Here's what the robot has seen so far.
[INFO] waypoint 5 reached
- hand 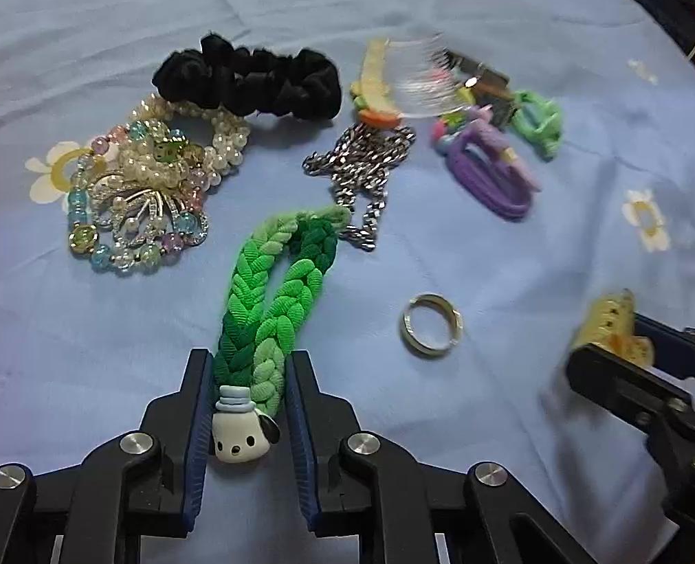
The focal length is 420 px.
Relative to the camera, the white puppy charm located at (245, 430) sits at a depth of 11.0 centimetres.
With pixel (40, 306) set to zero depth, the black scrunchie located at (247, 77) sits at 3.7 centimetres.
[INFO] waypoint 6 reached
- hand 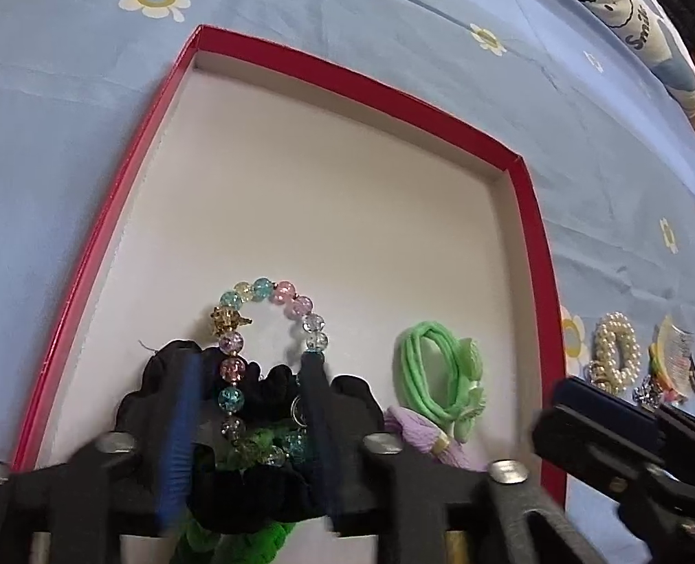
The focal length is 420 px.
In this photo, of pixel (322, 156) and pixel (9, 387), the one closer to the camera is pixel (9, 387).
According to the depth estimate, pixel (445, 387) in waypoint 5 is 15.0 centimetres from the camera.
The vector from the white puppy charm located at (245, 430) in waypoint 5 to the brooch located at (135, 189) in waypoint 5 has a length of 10.2 centimetres.
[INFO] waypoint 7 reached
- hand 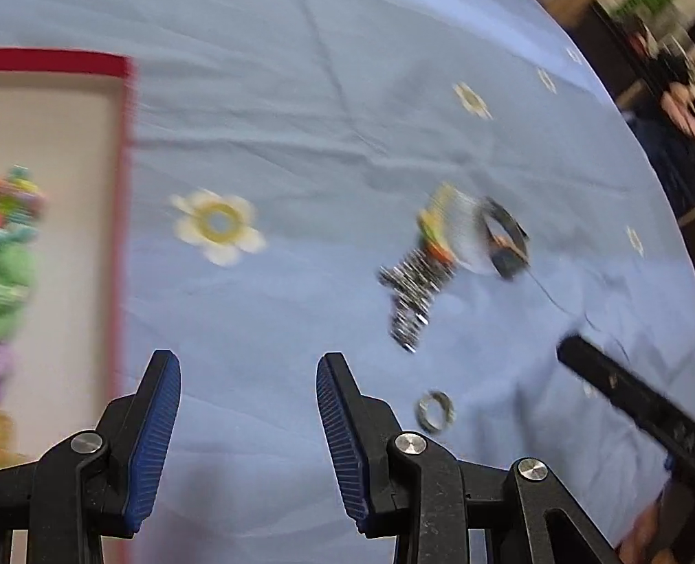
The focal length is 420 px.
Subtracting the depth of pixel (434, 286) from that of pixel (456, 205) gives 4.2 centimetres.
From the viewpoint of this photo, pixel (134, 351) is 16.8 centimetres away.
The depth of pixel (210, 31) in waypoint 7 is 27.6 centimetres.
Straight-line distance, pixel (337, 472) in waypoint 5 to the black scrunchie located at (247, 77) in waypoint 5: 15.3 centimetres.
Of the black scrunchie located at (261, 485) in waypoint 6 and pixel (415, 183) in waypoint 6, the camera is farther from pixel (415, 183) in waypoint 6.
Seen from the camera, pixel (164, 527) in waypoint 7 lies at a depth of 14.3 centimetres.
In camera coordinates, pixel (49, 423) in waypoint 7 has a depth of 13.6 centimetres.
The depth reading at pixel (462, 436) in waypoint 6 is 16.8 centimetres.
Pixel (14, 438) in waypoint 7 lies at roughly 12.5 centimetres from the camera.
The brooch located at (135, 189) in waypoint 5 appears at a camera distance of 14.8 centimetres.
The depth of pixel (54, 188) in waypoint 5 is 14.4 centimetres.
